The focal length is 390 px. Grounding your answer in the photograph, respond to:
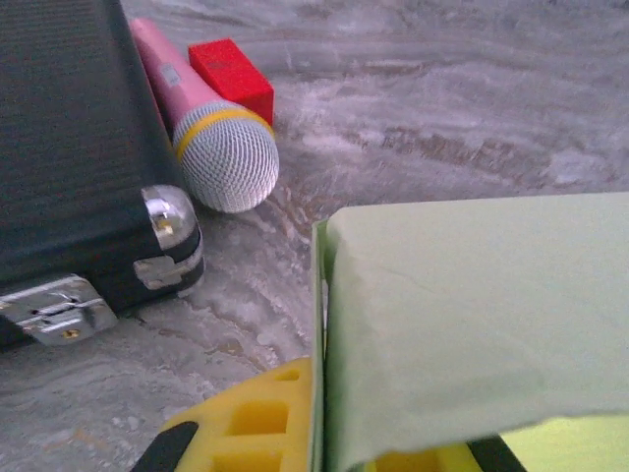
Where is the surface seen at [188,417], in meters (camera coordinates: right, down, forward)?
(-0.022, 0.031, 0.065)

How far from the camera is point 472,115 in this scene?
288 mm

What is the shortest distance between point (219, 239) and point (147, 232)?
0.073 m

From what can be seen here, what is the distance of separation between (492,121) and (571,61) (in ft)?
0.480

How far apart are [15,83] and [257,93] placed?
114 mm

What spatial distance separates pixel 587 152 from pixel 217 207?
0.268 m

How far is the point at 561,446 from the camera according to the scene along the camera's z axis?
159mm

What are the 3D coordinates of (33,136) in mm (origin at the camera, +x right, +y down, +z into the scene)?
(-103, -36, 138)

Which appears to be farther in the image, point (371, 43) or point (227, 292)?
point (371, 43)

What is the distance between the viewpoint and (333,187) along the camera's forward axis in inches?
9.04

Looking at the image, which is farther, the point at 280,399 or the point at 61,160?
the point at 61,160

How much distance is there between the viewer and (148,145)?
144 mm

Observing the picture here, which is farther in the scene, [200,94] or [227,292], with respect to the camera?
[200,94]

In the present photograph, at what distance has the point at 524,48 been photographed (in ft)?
1.169

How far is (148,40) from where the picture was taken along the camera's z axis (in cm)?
24.7

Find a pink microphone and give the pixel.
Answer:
(211, 138)

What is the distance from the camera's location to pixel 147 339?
0.548 ft

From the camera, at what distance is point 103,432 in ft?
0.478
